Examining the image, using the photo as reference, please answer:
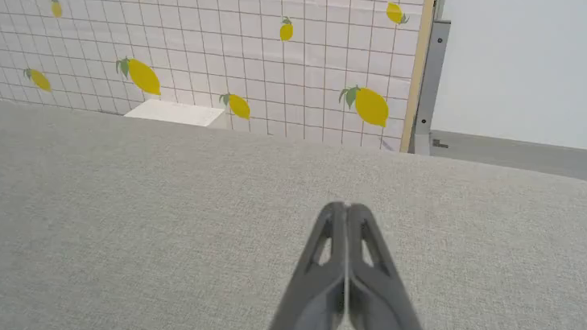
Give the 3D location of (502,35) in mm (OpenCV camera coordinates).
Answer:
(476, -295, 868)

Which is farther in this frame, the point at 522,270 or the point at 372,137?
the point at 372,137

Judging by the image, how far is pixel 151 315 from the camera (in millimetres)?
251

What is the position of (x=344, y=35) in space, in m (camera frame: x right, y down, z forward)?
(0.104, -0.262, 0.808)

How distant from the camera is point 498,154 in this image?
3.309 ft

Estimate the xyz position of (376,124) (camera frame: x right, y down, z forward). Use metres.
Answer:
(0.188, -0.091, 0.887)

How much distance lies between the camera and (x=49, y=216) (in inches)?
12.98

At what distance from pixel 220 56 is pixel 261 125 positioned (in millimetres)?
180

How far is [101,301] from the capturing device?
25.9 cm

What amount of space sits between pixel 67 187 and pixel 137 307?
0.530ft

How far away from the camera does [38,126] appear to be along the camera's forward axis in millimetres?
467

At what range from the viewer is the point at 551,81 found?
88.3 centimetres

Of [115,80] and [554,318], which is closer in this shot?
[554,318]

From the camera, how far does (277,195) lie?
0.351 metres

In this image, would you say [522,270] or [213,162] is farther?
[213,162]

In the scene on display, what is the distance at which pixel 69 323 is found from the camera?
0.246m

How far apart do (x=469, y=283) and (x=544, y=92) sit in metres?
0.829

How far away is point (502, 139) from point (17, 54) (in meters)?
1.292

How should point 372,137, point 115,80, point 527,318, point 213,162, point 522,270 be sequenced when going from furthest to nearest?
1. point 115,80
2. point 372,137
3. point 213,162
4. point 522,270
5. point 527,318

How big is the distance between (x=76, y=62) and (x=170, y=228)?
0.915 m

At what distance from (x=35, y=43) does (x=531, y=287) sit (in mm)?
1208

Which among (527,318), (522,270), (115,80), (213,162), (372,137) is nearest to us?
(527,318)

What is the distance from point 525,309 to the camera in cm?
25.6
